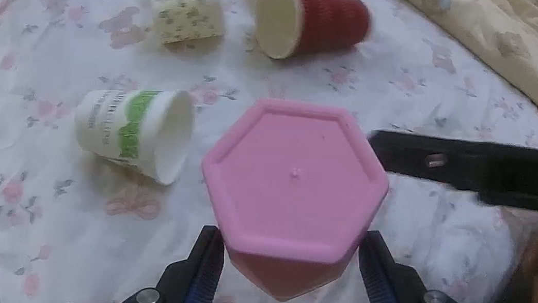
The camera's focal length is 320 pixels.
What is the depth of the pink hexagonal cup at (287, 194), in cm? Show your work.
Real size: about 4.7 cm
Opposite edges: (222, 233), (370, 147)
Apparent size = sqrt((370 - 222)^2 + (233 - 147)^2) = 171 px
Distance from the camera = focal length * real size / apparent size = 320 * 4.7 / 171 = 8.8 cm
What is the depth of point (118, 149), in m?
0.201
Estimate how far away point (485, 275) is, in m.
0.262
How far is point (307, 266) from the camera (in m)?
0.079
